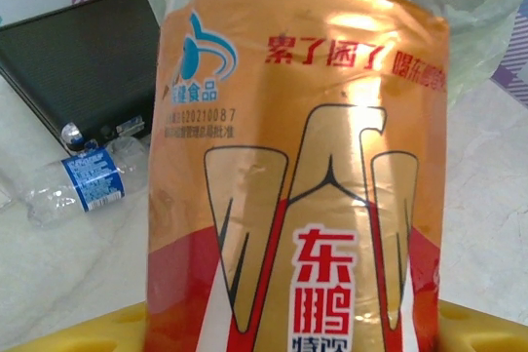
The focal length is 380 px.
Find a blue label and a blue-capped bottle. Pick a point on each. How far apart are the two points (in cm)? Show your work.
Blue label: pixel (92, 172), depth ≈ 36.9 cm
Blue-capped bottle: pixel (72, 186), depth ≈ 35.9 cm
Difference in the image plane ≈ 2.0 cm
Depth difference = 36.9 − 35.9 = 1.0 cm
Total distance = √(difference in the image plane² + depth difference²) = √(2.0² + 1.0²) = 2.2 cm
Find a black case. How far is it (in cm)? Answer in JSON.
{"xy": [79, 62], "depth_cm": 43.4}
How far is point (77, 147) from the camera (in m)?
0.40
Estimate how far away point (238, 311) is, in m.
0.06
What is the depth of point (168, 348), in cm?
6.3
